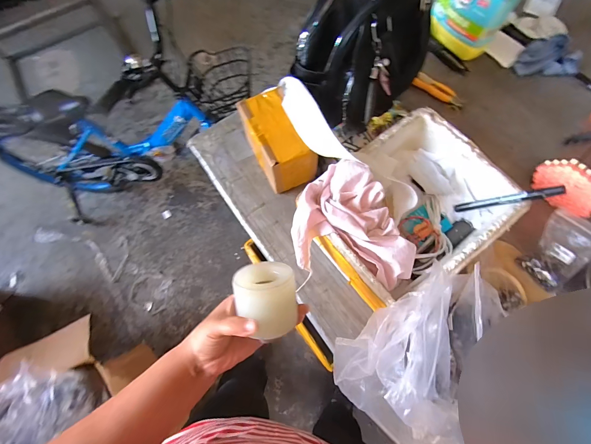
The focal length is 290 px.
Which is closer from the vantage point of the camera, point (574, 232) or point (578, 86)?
point (574, 232)

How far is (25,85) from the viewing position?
1657 millimetres

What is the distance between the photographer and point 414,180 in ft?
1.666

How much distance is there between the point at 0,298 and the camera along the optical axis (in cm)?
121.2

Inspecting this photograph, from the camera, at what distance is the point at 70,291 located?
1273mm

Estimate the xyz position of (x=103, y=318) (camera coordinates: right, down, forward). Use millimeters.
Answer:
(-813, 410, 1221)

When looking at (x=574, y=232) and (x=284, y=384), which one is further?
(x=284, y=384)

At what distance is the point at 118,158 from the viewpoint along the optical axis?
1.154 meters

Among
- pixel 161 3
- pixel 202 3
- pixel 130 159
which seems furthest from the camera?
pixel 202 3

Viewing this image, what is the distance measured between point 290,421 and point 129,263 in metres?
0.948

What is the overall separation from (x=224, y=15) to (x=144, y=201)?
1.425 m

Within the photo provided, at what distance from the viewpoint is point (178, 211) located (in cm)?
137.2

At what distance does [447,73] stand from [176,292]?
1.233 metres

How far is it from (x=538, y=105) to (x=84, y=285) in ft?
5.515

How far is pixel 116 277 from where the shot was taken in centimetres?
126.8

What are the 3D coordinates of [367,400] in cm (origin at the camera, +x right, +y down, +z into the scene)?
(9.9, 24.5, 39.6)

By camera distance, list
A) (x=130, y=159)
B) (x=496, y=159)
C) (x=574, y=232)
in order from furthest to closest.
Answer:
(x=130, y=159) > (x=496, y=159) > (x=574, y=232)

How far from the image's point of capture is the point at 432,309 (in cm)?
35.5

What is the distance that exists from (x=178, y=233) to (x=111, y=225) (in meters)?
0.321

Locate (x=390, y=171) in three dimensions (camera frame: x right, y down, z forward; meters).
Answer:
(0.168, -0.090, 0.512)

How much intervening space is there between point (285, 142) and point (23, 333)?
4.121ft

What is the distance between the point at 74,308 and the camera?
1.222 meters

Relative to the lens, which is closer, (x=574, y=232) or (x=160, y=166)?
(x=574, y=232)
